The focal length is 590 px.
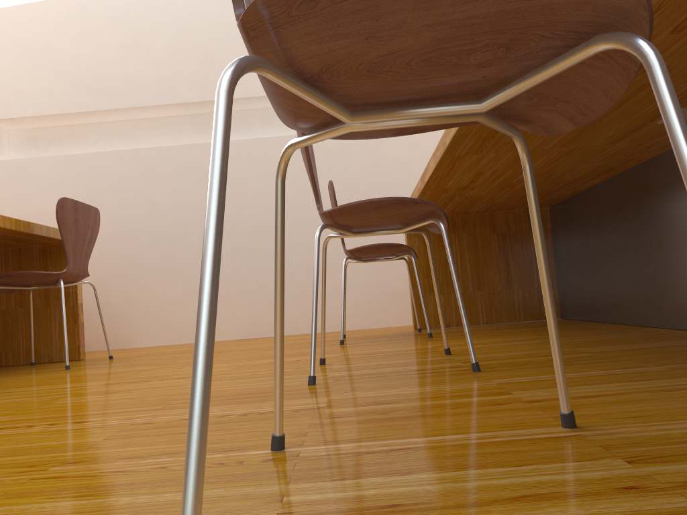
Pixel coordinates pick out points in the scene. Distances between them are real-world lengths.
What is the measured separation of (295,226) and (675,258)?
2.19 meters

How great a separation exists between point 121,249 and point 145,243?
0.15m

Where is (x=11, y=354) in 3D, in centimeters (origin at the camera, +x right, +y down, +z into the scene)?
(-156, 46, 280)

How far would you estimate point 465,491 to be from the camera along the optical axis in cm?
53

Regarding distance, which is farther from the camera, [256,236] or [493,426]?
[256,236]

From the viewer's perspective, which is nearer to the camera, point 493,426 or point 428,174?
point 493,426

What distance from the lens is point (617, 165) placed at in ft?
6.66

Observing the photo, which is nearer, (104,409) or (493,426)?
(493,426)

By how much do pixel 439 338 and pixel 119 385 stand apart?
3.96 feet

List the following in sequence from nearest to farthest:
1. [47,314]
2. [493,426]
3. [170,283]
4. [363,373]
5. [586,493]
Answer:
[586,493]
[493,426]
[363,373]
[47,314]
[170,283]

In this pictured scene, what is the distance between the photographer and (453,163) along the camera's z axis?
5.86 feet

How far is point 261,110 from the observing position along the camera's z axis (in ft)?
12.7

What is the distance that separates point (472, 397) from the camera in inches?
38.7

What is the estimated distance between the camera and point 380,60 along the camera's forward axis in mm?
454

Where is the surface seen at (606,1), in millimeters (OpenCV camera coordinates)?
(183, -179, 414)

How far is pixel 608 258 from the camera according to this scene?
2328 mm

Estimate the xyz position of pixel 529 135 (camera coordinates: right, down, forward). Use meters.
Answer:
(0.47, -0.31, 1.52)

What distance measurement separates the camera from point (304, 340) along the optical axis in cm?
292

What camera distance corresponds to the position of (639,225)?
2057 mm

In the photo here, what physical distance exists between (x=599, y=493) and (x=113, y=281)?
3.48 m

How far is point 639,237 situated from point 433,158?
0.82 m

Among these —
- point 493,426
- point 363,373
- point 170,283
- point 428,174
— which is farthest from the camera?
point 170,283

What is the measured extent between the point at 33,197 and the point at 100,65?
912 mm
